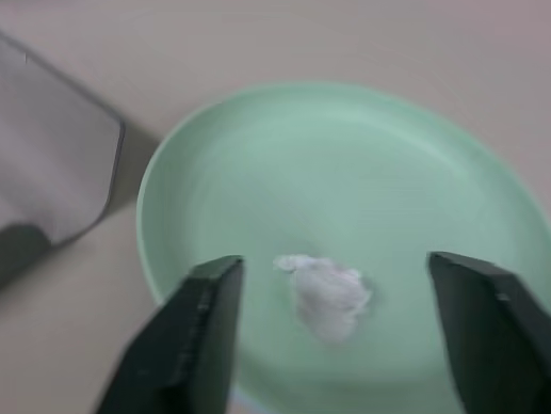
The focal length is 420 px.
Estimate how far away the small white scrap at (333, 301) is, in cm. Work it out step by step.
True size ≈ 3.9 cm
Opposite edges: (313, 257), (349, 335)
Size in pixels = √((349 - 313)² + (335 - 257)²) = 86 px
Depth = focal length × true size / size in pixels = 420 × 3.9 / 86 = 19.0 cm
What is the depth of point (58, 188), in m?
0.200
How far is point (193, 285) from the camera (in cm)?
7.9
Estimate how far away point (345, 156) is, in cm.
24.6
